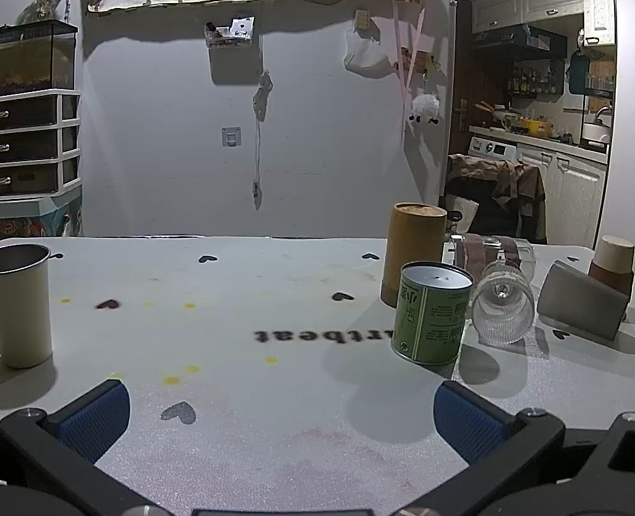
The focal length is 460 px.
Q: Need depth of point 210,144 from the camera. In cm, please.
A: Its depth is about 130 cm.
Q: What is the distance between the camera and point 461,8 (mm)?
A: It's 3167 mm away.
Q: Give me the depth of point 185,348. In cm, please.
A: Approximately 44 cm.
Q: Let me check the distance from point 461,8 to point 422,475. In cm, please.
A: Approximately 375 cm.
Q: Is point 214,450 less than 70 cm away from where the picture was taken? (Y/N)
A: Y
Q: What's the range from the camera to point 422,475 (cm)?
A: 29 cm, roughly.
